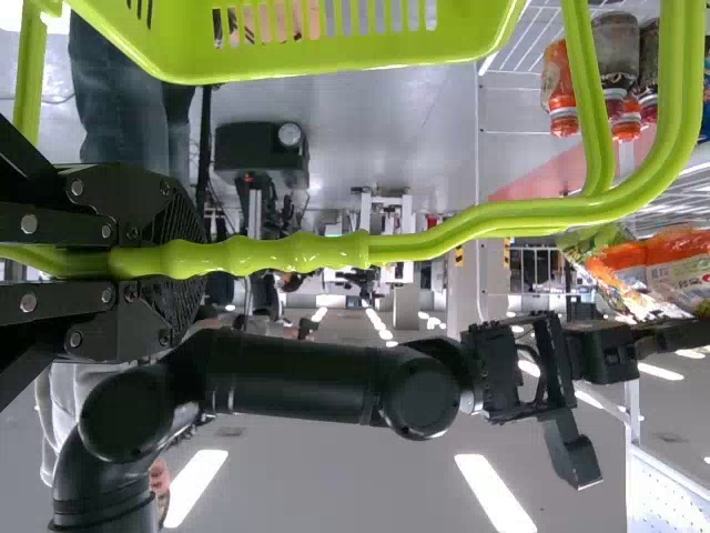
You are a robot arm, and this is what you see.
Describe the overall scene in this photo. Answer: The view looks upside down, with bright ceiling lights at the bottom of a large indoor space. A black gripper on the left holds a lime green handle near a slotted basket, while a black robot arm reaches toward colorful packaged goods on the right. A person and various pieces of equipment are visible in the background.
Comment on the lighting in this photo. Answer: The space is lit by bright white ceiling lights that look overexposed against the grey ceiling.
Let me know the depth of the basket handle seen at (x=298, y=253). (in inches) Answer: Around 6.5 in.
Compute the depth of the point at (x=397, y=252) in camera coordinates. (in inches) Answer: Around 7.3 in.
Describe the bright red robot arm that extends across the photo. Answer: The robot arm extending across the photo is black, not red.
